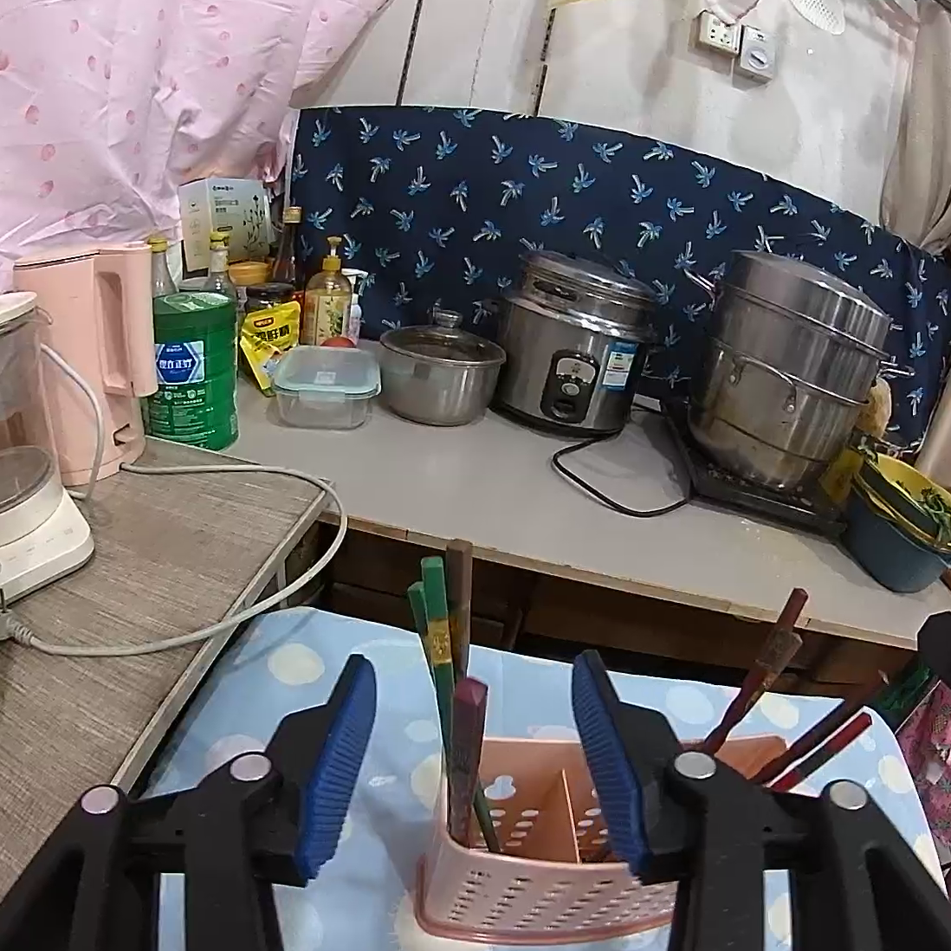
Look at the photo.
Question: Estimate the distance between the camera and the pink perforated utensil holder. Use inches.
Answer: ~7.8 in.

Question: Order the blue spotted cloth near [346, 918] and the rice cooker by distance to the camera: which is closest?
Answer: The blue spotted cloth.

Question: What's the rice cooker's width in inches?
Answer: ~9.0 in.

